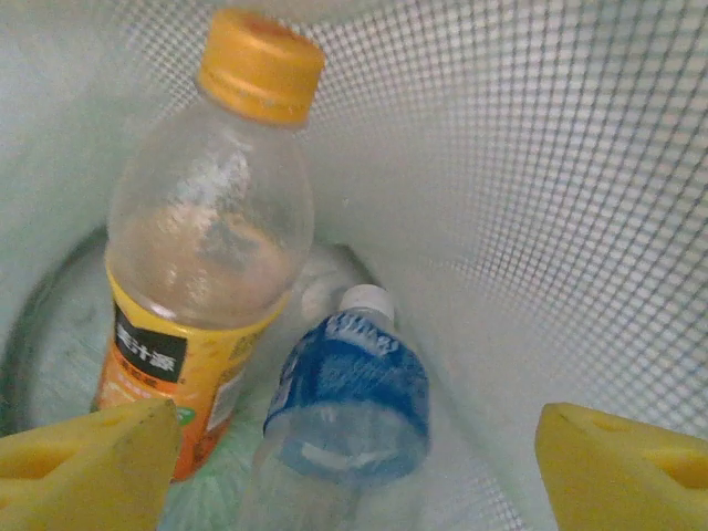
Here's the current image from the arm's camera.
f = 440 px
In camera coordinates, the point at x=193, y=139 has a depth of 0.123m.
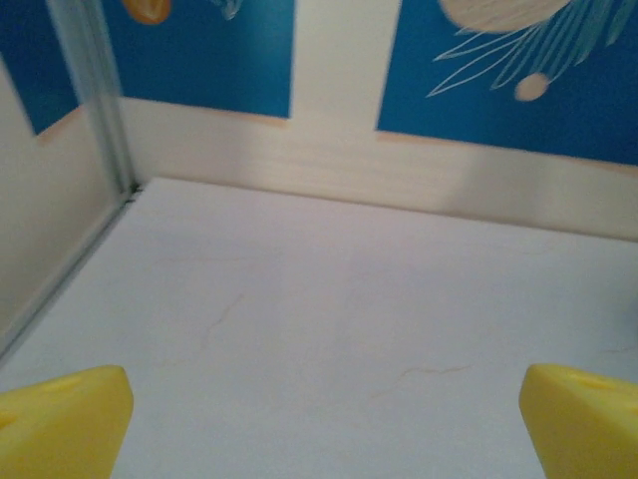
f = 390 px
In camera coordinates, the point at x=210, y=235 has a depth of 0.554m.
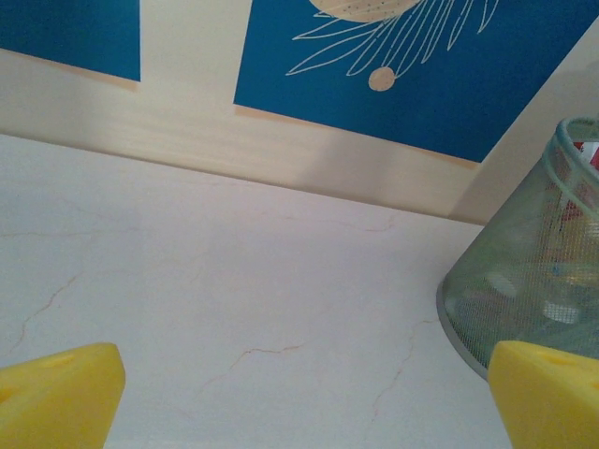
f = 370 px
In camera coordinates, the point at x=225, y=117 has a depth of 0.530m.
